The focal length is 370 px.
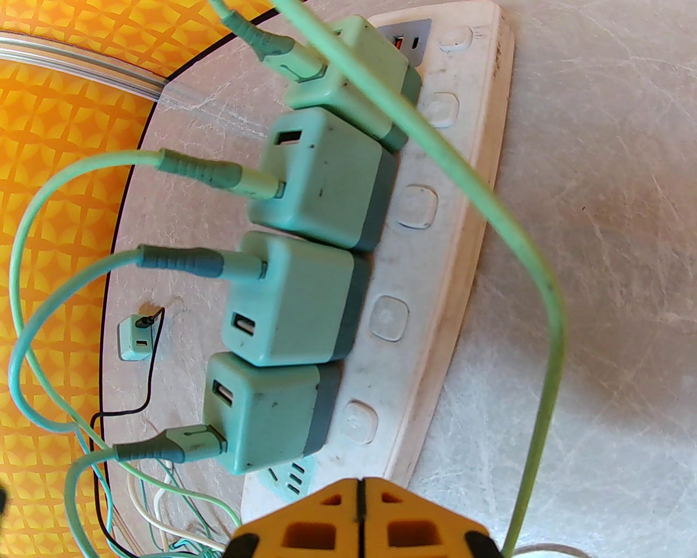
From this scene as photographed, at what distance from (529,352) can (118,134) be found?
0.61 m

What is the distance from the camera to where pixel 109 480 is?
490mm

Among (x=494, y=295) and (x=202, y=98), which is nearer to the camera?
(x=494, y=295)

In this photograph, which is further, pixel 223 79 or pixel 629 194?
pixel 223 79

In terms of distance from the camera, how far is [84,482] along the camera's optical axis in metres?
0.45

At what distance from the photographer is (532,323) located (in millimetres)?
128

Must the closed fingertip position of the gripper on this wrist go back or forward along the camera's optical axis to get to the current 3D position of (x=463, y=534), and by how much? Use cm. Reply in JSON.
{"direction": "back", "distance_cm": 3.0}

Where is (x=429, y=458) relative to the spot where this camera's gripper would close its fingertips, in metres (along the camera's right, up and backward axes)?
(0.032, -0.020, -0.057)

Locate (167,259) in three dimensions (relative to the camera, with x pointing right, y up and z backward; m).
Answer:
(-0.046, 0.010, -0.083)

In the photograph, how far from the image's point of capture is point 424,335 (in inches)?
4.82

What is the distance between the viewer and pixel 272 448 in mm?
118

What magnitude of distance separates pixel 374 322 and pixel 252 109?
0.22 metres

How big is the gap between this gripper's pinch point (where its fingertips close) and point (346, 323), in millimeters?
57

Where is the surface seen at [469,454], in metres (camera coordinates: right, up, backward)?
(0.049, -0.064, -0.137)

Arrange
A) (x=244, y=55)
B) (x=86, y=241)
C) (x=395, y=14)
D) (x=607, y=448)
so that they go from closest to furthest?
(x=607, y=448), (x=395, y=14), (x=244, y=55), (x=86, y=241)

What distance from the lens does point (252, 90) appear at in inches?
10.26

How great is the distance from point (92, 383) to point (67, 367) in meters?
0.06

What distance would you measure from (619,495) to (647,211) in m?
0.11

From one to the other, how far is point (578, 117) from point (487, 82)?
0.150 feet

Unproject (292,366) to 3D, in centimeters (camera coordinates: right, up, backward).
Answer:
(-2.0, -2.2, -12.1)

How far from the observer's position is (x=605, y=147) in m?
0.11

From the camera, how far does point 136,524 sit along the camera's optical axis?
1.251ft

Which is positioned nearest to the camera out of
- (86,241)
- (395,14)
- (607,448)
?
(607,448)

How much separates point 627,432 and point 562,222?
0.09m

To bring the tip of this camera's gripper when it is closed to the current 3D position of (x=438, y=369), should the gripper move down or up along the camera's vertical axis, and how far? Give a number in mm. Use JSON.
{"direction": "up", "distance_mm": 23}

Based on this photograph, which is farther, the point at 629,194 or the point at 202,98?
the point at 202,98

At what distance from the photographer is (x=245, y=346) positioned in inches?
4.25
